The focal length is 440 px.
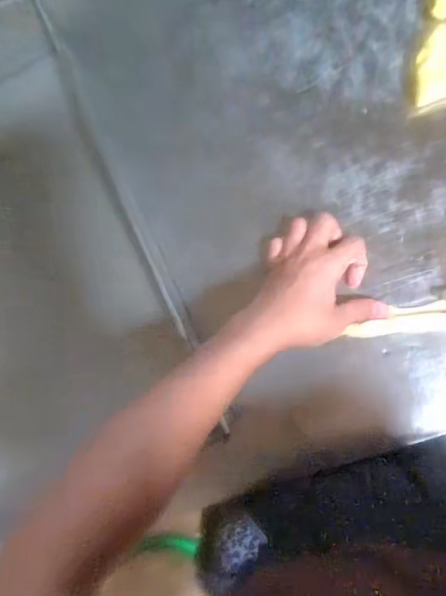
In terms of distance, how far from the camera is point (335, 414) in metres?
0.400

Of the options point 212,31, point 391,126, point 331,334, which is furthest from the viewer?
point 212,31

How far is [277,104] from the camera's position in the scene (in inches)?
17.66

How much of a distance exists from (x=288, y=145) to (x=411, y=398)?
0.872ft

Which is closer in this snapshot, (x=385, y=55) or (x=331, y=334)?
(x=331, y=334)

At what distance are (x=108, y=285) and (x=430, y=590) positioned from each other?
439 mm

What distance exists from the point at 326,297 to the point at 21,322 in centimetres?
34.4

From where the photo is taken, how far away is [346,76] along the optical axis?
43.6 cm

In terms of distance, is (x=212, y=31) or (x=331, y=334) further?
(x=212, y=31)

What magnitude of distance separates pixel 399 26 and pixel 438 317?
0.262 meters

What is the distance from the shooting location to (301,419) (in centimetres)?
40.1

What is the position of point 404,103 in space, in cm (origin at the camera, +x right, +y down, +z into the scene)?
(16.8, -17.0, 42.0)

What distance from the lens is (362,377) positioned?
1.327 ft

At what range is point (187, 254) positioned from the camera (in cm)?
50.1

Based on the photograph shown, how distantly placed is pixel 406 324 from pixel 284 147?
202mm

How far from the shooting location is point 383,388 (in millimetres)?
401

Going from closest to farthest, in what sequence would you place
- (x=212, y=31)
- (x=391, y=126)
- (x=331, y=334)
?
(x=331, y=334), (x=391, y=126), (x=212, y=31)

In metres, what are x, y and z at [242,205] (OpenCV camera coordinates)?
(0.024, -0.088, 0.468)

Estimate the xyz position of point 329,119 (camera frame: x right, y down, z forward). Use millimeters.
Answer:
(103, -160, 436)

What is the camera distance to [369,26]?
17.19 inches

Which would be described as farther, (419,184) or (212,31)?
(212,31)

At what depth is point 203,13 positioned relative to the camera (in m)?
0.474

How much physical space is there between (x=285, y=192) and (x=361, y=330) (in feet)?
0.491
